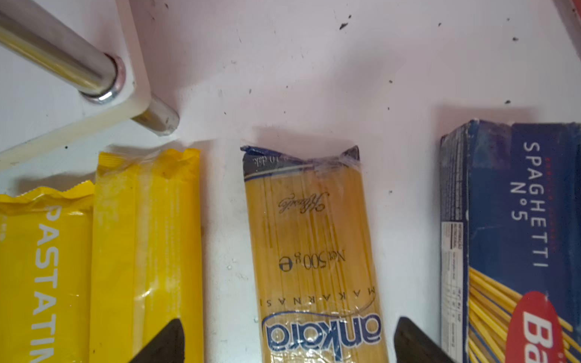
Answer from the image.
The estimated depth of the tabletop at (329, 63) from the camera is 21.0cm.
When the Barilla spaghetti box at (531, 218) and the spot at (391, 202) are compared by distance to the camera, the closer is the Barilla spaghetti box at (531, 218).
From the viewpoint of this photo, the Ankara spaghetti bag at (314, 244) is 17.3cm away.
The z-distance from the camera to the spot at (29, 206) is 18.9cm.
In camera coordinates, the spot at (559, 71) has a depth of 19.5cm.
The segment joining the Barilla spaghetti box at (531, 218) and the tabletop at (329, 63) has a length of 16.7cm.
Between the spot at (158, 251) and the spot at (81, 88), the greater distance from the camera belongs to the spot at (158, 251).
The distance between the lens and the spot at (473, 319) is 14.5cm.
